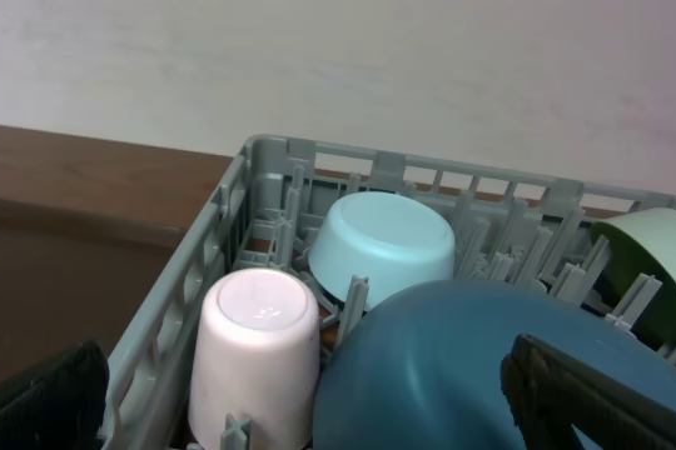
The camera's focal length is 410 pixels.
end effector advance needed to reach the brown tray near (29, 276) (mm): 218
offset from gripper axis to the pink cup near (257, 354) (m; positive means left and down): [+0.019, +0.056]
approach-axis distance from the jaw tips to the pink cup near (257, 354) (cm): 6.7
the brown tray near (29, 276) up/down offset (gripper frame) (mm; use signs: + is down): +112
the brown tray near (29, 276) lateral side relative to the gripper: left
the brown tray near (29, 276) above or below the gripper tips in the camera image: above
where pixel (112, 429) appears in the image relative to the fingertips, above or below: below
